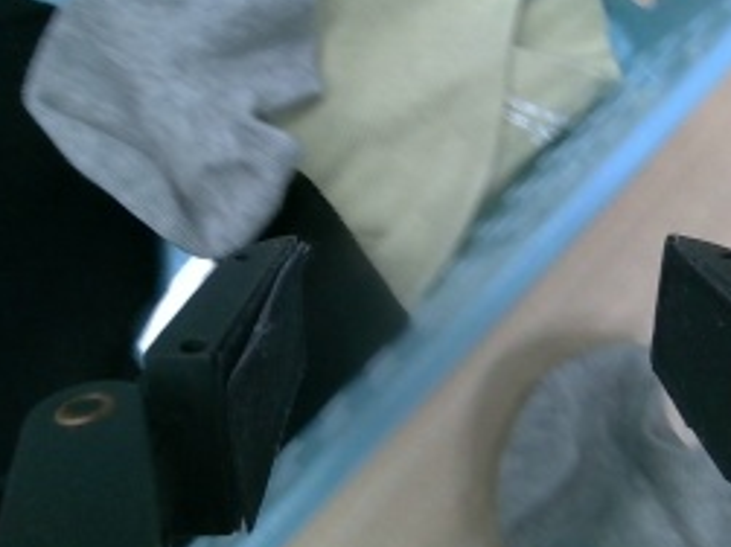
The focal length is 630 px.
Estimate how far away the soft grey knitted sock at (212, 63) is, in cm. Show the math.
Actual span ≈ 7.6 cm
Opposite edges: (55, 16), (314, 95)
Span in the image = √((314 - 55)² + (95 - 16)²) = 271 px
Distance from the camera = focal length × actual span / span in the image = 630 × 7.6 / 271 = 17.7 cm
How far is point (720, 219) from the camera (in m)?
0.220
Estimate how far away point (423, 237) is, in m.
0.178
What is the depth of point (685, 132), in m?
0.219
